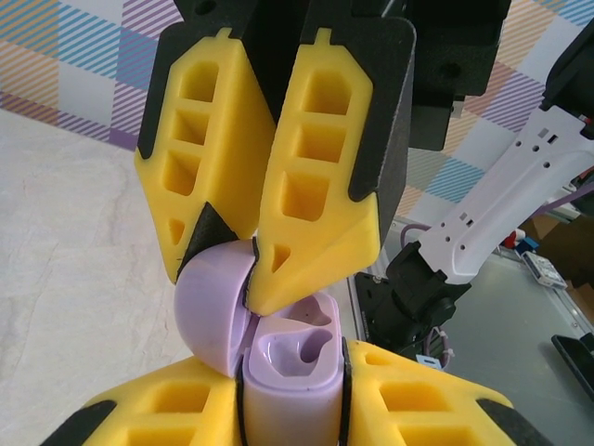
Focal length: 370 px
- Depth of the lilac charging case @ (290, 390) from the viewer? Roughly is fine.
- It's roughly 63 mm from the lens.
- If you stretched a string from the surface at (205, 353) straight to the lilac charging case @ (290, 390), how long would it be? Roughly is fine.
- Approximately 18 mm.
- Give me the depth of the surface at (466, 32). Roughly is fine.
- Depth: 101 mm.
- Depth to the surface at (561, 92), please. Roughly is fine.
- Around 318 mm.
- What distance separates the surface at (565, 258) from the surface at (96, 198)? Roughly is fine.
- I'd say 2449 mm.
